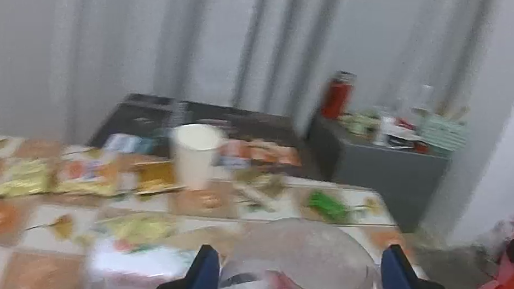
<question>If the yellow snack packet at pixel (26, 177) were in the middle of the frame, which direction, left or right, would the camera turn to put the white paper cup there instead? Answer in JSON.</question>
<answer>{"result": "right"}</answer>
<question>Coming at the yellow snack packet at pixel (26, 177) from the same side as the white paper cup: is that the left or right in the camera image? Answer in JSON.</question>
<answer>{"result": "right"}</answer>
